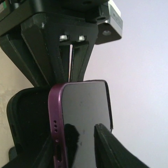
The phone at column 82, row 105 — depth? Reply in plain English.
The phone at column 82, row 105 sits about 10.2 cm away.

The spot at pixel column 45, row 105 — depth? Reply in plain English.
The spot at pixel column 45, row 105 sits about 10.0 cm away.

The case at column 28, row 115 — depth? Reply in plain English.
The case at column 28, row 115 sits about 8.6 cm away.

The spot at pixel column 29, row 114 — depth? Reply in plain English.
The spot at pixel column 29, row 114 sits about 8.7 cm away.

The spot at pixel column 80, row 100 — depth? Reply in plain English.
The spot at pixel column 80, row 100 sits about 10.0 cm away.

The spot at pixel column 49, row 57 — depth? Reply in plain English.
The spot at pixel column 49, row 57 sits about 8.6 cm away.

